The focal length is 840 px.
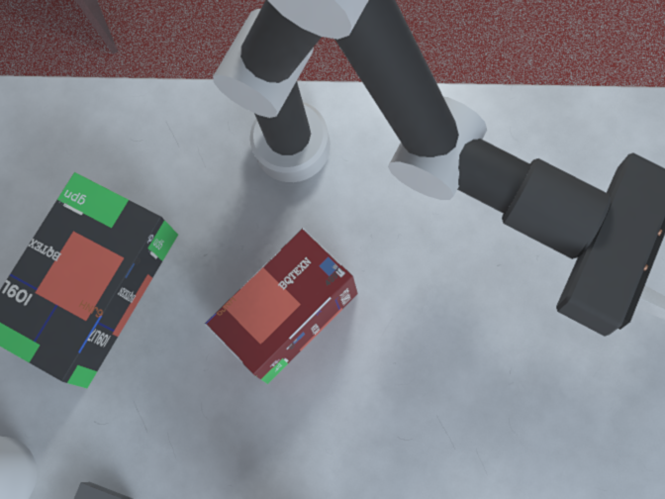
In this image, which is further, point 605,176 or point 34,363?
point 605,176

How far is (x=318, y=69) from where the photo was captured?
1890mm

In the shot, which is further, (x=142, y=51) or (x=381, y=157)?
(x=142, y=51)

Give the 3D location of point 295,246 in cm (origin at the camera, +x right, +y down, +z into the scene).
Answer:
(-3.2, -0.3, 72.4)

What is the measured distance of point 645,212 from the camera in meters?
0.642

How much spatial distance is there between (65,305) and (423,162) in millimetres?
343

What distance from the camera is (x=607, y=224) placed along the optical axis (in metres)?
0.634

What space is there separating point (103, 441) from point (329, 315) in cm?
23.7

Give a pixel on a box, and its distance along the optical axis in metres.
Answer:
(283, 306), 0.711 metres

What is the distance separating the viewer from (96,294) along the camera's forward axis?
2.439 feet

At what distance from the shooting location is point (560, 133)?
0.810 metres

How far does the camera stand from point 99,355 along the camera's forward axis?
77.4cm

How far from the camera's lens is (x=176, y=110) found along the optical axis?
2.790 feet

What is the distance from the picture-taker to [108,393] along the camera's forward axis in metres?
0.781

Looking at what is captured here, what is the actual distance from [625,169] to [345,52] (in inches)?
10.52

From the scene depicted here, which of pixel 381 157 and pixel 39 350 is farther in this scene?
pixel 381 157

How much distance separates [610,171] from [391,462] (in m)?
0.341

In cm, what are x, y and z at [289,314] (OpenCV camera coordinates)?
(-3.6, 5.5, 70.9)
